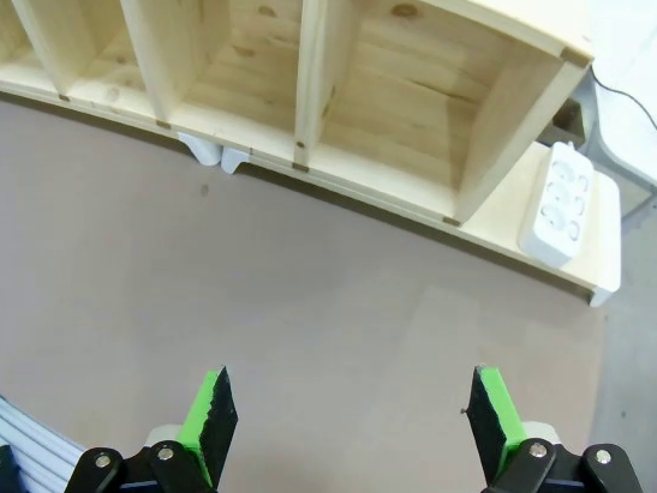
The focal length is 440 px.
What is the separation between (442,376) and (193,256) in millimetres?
331

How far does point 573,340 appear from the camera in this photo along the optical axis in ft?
1.709

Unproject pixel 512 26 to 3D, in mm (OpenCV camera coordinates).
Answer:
(123, -151, 253)

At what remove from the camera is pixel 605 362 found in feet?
4.727

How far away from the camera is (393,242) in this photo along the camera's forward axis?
21.62 inches

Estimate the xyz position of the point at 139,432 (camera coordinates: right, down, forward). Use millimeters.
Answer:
(-212, 205, 424)

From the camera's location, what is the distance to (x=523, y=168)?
560mm

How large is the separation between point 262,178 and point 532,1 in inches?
15.68

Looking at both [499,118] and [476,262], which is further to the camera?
[476,262]

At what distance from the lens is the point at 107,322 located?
47.0 centimetres

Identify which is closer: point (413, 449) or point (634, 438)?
point (413, 449)

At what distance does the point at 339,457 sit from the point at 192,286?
10.21 inches

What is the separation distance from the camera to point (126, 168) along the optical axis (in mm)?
556

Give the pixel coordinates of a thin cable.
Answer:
[644, 108]

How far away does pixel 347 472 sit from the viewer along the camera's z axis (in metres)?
0.433

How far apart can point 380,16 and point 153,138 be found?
35.1 cm

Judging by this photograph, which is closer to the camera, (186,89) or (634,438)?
(186,89)

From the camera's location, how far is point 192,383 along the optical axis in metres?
0.455
